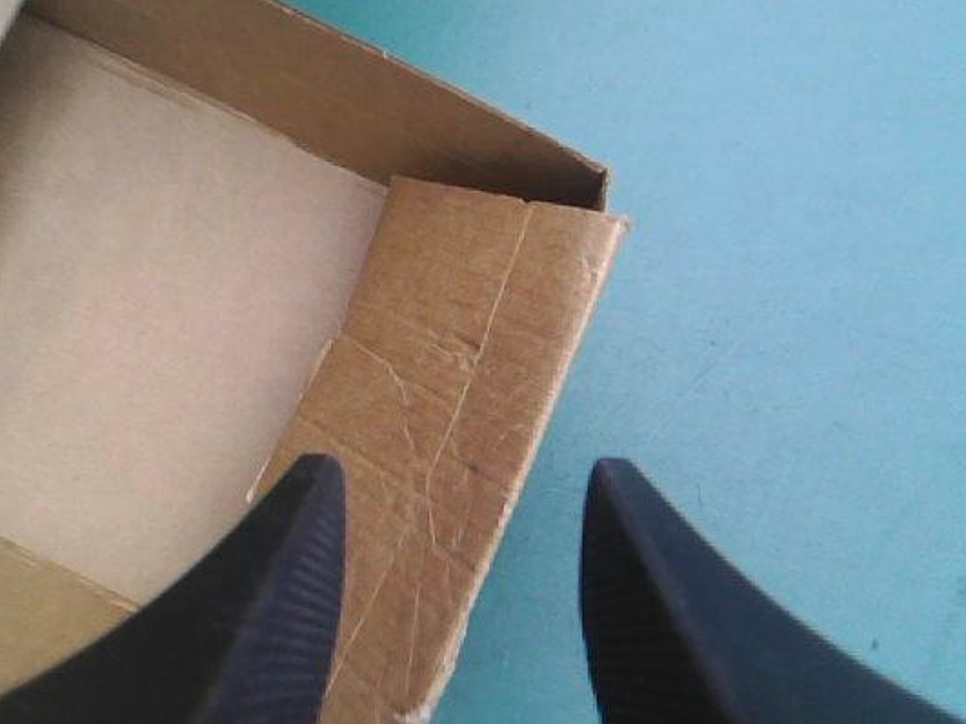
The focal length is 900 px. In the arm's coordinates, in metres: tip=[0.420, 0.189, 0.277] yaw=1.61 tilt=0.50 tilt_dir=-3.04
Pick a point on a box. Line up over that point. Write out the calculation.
Box: at (222, 246)
Spot straight below the gripper: (470, 449)
Error right in the image: about -0.091 m
Error up in the image: about 0.072 m
Image right, in the arm's axes = (cos(yaw), sin(yaw)) = (cos(1.61), sin(1.61)) = (-0.039, 0.999)
Image up, in the arm's axes = (-sin(yaw), cos(yaw)) = (-0.999, -0.039)
Move = error right * image right + error up * image up = -0.091 * (-0.039, 0.999) + 0.072 * (-0.999, -0.039) = (-0.068, -0.094) m
Target = tip + move = (0.420, 0.189) + (-0.068, -0.094) = (0.352, 0.095) m
Distance to move = sqrt((-0.068)^2 + (-0.094)^2) = 0.116 m
Already lined up (within 0.02 m)? 0.116 >= 0.02, so no
